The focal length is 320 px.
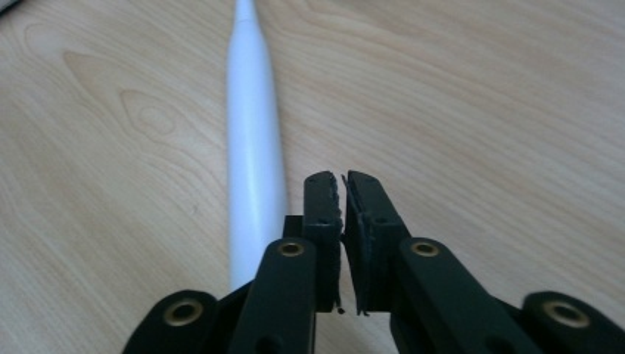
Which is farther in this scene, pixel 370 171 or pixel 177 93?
pixel 177 93

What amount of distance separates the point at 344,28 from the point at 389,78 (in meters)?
0.048

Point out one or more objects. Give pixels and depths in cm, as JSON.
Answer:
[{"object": "toothbrush", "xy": [254, 148], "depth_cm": 14.8}]

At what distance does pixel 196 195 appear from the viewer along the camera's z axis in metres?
0.152

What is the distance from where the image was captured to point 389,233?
7.5 centimetres

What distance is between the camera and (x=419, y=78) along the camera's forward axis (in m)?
0.178

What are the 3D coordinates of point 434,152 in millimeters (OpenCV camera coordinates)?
(60, -12, 157)

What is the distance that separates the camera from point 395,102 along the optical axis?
172 mm

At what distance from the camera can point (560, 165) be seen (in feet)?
0.496

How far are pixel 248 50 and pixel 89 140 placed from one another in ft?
0.319

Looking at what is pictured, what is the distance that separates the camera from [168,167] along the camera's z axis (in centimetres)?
16.0

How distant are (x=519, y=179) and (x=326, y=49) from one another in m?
0.125

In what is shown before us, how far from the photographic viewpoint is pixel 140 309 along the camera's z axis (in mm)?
131

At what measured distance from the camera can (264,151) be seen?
0.485ft

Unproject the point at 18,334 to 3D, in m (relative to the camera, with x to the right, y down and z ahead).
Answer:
(-0.118, 0.063, 0.128)

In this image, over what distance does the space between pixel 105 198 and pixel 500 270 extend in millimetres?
181

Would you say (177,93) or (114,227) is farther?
(177,93)

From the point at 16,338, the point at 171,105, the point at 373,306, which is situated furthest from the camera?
the point at 171,105
